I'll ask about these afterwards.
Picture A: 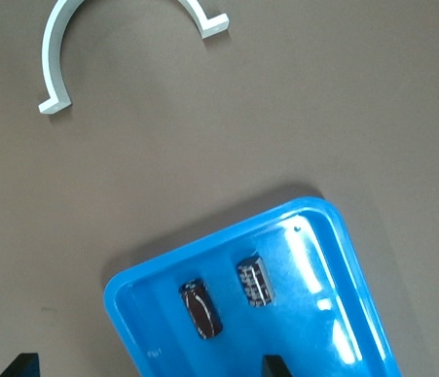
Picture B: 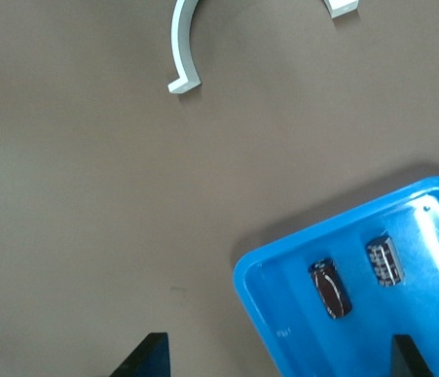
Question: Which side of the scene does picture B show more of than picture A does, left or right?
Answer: left

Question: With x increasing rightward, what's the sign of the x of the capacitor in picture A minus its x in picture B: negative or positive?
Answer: negative

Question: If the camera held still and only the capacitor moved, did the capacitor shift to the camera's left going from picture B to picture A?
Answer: yes

